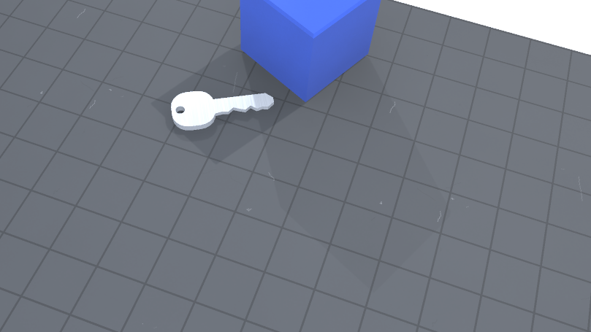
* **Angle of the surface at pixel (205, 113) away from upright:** 90°
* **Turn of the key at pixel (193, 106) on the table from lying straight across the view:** 11°
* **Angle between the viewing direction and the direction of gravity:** 32°
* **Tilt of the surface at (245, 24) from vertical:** 0°
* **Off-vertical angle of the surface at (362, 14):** 0°
